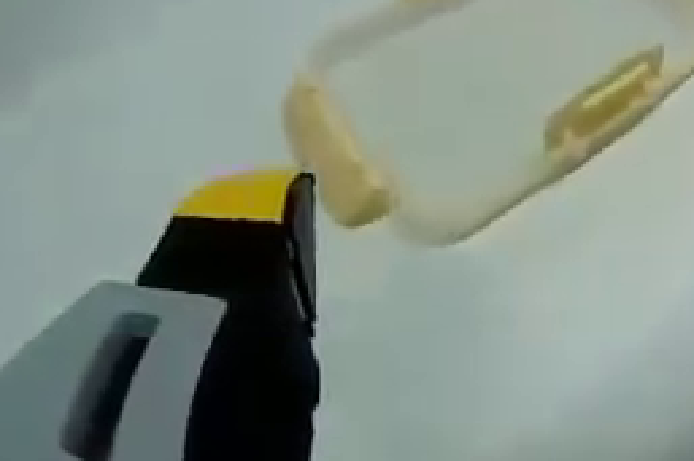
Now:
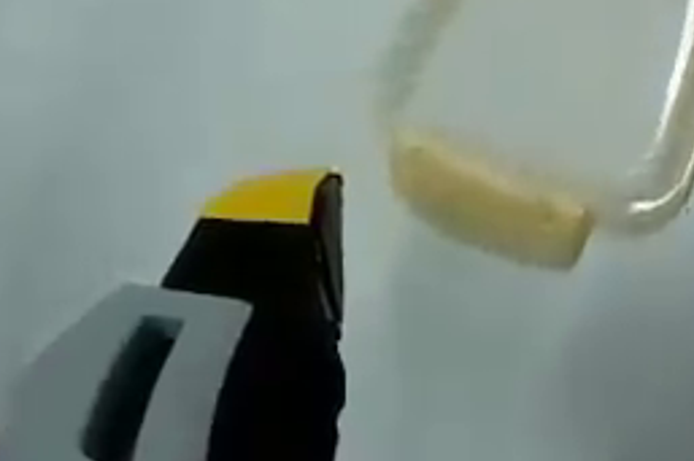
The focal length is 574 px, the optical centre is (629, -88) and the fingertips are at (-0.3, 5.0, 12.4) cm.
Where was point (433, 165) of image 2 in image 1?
[311, 104]
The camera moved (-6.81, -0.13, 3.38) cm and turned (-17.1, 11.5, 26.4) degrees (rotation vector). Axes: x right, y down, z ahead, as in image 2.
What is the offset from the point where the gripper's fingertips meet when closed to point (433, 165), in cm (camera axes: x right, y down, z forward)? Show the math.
In image 1: (311, 104)
Lens distortion: too large to triangulate
Depth by eye ≈ 16.3 cm
Right of the camera ≈ -6.3 cm
Down from the camera ≈ 8.1 cm
Offset = (right, down, depth) - fingertips = (-6.3, 8.1, 16.3) - (-0.3, 5.0, 12.4) = (-6.0, 3.1, 3.9) cm
Between the fingers? no
